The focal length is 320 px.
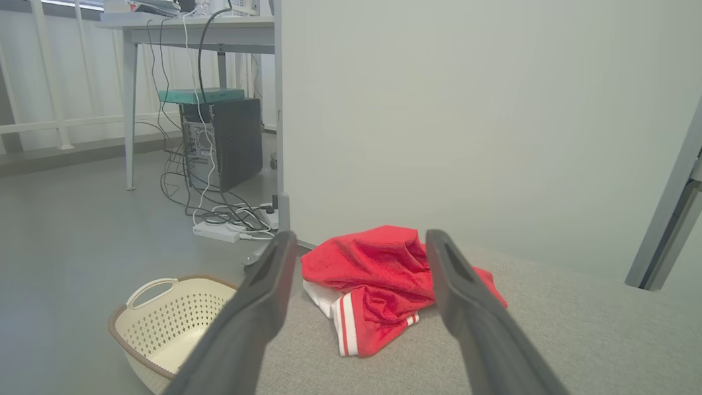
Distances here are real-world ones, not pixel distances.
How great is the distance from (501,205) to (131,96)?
1714 millimetres

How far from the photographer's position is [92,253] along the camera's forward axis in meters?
1.172

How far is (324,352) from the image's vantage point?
0.310m

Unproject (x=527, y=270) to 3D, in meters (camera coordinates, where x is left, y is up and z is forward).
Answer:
(-0.264, -0.109, 0.468)

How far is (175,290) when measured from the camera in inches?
30.91

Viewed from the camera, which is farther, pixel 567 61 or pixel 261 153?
pixel 261 153

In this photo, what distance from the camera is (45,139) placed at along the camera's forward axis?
6.793ft

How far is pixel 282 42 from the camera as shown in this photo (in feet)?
3.163

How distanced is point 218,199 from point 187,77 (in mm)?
1074

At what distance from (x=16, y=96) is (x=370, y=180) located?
2249 millimetres

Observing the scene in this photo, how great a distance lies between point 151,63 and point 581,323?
271.5 centimetres

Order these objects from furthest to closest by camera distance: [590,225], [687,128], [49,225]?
[49,225], [590,225], [687,128]

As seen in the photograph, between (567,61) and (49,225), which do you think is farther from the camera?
(49,225)

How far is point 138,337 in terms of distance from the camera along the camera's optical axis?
2.339 feet

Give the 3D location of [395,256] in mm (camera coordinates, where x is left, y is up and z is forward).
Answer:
(-48, -64, 351)

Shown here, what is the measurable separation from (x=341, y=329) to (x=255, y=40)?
1.022 meters

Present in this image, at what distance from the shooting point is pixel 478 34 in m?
0.707

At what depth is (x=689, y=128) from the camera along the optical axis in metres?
0.560

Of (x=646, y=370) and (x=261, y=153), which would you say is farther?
(x=261, y=153)

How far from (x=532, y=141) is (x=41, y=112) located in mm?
2651

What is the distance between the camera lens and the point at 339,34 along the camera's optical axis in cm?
87.1

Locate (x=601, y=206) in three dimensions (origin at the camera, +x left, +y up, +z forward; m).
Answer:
(-0.535, -0.018, 0.663)

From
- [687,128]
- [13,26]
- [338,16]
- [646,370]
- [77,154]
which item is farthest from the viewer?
[77,154]
